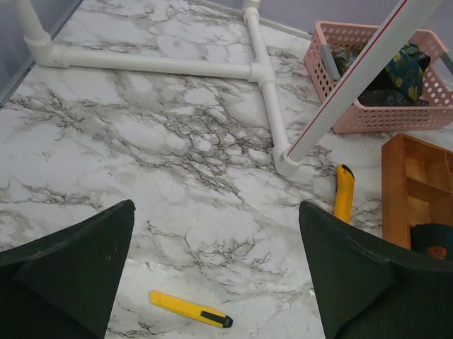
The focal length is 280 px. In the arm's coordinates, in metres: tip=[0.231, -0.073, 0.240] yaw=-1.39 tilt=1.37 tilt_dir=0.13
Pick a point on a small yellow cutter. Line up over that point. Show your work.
Small yellow cutter: pixel (209, 316)
Where the gripper would land: (185, 271)
Offset right in the image ≈ 0.031 m
Offset up in the image ≈ -0.050 m
Image right, in the arm's axes = (cos(yaw), sin(yaw)) = (cos(-1.39), sin(-1.39)) = (0.180, -0.984)
Image up, in the arm's axes = (-sin(yaw), cos(yaw)) = (0.984, 0.180)
Move = offset right * image right + offset up * image up = 0.031 * (0.180, -0.984) + (-0.050) * (0.984, 0.180) = (-0.044, -0.040) m
Target = tip + move = (0.231, -0.073) + (-0.044, -0.040) = (0.187, -0.113) m
Distance to move = sqrt((-0.044)^2 + (-0.040)^2) = 0.059 m
Lined up before moving (within 0.02 m)? 0.059 >= 0.02, so no
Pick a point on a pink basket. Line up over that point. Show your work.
Pink basket: pixel (361, 118)
Where the gripper would land: (185, 271)
Offset right in the image ≈ 0.273 m
Offset up in the image ≈ 0.245 m
Image right, in the arm's axes = (cos(yaw), sin(yaw)) = (cos(-1.39), sin(-1.39)) = (0.180, -0.984)
Image up, in the arm's axes = (-sin(yaw), cos(yaw)) = (0.984, 0.180)
Move = offset right * image right + offset up * image up = 0.273 * (0.180, -0.984) + 0.245 * (0.984, 0.180) = (0.290, -0.225) m
Target = tip + move = (0.231, -0.073) + (0.290, -0.225) = (0.521, -0.298) m
Distance to move = sqrt(0.290^2 + (-0.225)^2) = 0.367 m
Lined up before moving (within 0.02 m)? 0.367 >= 0.02, so no
